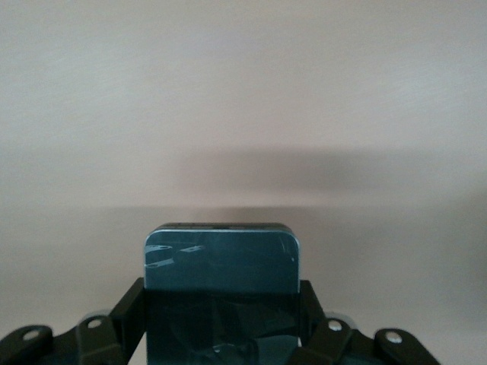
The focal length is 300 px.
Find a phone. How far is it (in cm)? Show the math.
Pixel: (222, 280)
Edge pixels: (146, 293), (298, 293)
Apparent size = 298 - 146 = 152 px
True size ≈ 7.2 cm
Distance = focal length * true size / apparent size = 300 * 7.2 / 152 = 14.2 cm
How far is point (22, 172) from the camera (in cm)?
21.5
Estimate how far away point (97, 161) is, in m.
0.216
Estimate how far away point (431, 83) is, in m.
0.214
